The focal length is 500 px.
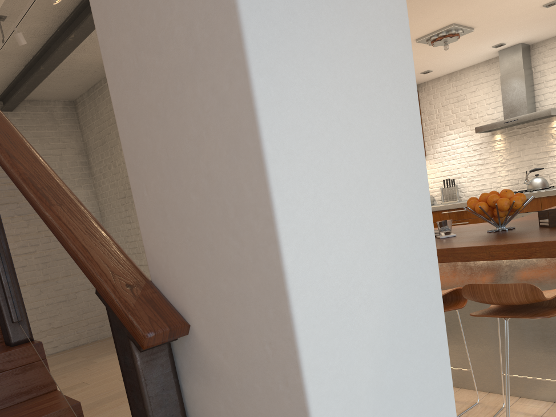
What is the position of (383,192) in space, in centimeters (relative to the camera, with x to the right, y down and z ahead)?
(20, -3, 96)

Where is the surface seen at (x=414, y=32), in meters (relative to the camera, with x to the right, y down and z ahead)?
(1.43, -1.81, 5.60)

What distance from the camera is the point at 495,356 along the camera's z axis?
2690 millimetres

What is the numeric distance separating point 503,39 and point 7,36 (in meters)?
5.45

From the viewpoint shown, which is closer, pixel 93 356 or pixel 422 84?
pixel 93 356

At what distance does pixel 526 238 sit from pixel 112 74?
1927 mm

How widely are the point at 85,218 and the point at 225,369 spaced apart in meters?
0.55

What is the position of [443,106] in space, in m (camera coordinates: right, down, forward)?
(2.54, -1.53, 8.00)

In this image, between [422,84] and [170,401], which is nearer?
[170,401]

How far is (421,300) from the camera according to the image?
101 centimetres

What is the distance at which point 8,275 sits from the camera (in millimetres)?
1731

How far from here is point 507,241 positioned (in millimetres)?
2278

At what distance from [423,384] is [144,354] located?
590mm

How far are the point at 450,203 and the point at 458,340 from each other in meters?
4.94

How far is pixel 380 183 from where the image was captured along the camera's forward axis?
96cm

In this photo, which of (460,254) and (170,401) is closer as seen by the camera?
(170,401)

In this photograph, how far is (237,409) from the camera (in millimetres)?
921

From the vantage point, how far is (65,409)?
1536mm

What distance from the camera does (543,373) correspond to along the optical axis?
2508mm

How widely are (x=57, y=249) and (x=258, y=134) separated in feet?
2.67

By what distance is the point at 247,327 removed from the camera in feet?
2.83

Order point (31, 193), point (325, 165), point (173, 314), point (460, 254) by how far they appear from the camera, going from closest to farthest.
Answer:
point (325, 165), point (173, 314), point (31, 193), point (460, 254)

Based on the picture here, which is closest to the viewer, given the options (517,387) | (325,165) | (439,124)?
(325,165)
